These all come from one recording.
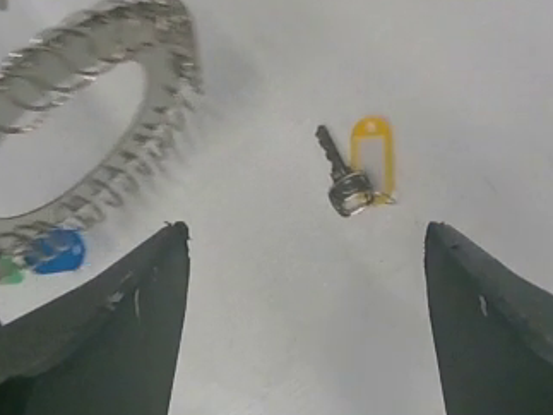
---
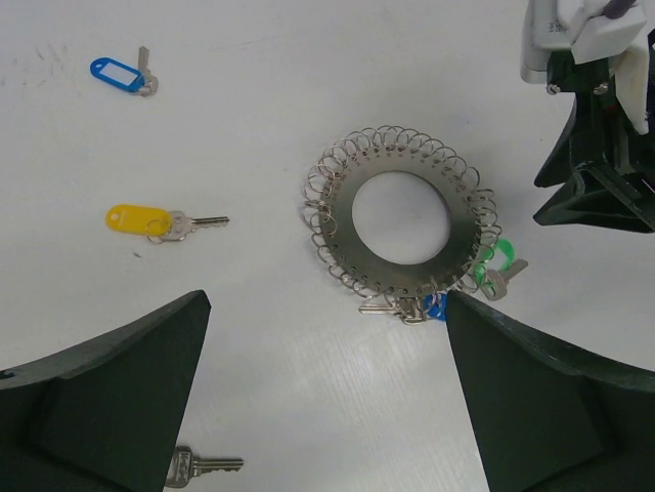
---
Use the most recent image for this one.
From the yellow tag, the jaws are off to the right as seen in the photo.
